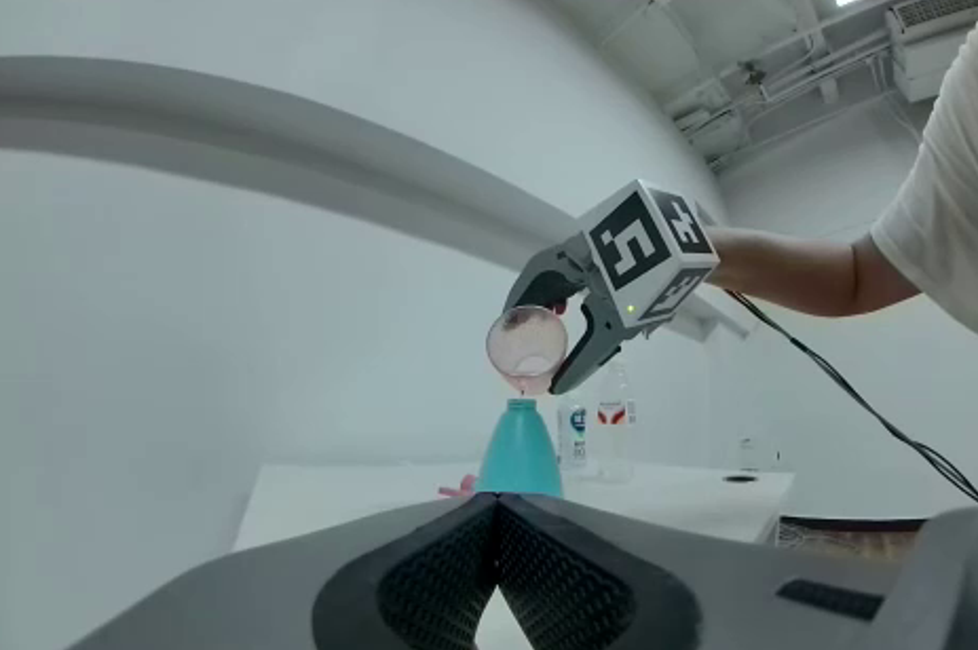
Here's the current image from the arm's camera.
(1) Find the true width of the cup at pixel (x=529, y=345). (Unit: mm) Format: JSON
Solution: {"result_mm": 82}
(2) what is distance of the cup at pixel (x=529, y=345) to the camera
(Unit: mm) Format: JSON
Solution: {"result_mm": 307}
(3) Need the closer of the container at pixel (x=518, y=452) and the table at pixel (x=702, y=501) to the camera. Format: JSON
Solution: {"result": "container"}
